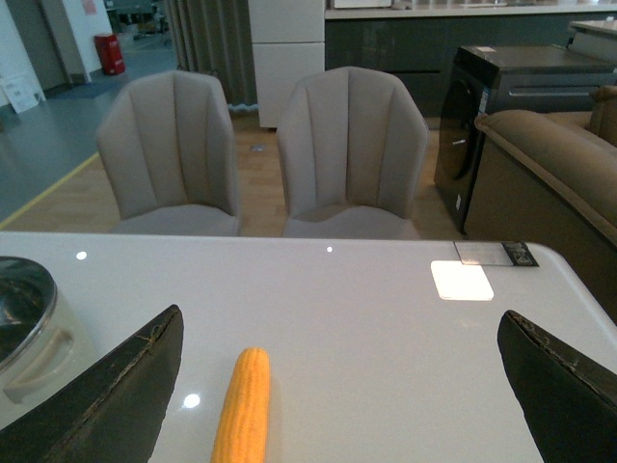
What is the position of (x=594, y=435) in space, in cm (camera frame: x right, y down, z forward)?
(5.3, 3.7, 7.1)

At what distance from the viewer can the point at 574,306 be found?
59.3 cm

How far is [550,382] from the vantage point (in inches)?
3.18

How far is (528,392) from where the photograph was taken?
0.283 ft

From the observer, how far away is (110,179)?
1.247 metres

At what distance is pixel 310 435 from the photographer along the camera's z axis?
412 millimetres

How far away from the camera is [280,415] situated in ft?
1.416

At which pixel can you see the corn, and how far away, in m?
(243, 405), 0.388 m

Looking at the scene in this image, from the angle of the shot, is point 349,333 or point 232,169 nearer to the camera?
point 349,333

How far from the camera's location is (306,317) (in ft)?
1.886

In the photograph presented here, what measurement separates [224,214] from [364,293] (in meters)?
0.834

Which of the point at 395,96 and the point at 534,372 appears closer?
the point at 534,372

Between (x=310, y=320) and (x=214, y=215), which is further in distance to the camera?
(x=214, y=215)

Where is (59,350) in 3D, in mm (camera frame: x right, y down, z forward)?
(-253, 116, 385)

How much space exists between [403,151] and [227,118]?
1.793 ft

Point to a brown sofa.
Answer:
[565,165]

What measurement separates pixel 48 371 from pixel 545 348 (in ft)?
1.389

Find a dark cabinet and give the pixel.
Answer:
[540, 99]

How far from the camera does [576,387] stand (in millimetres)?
74

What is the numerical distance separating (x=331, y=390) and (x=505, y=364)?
39.7 centimetres
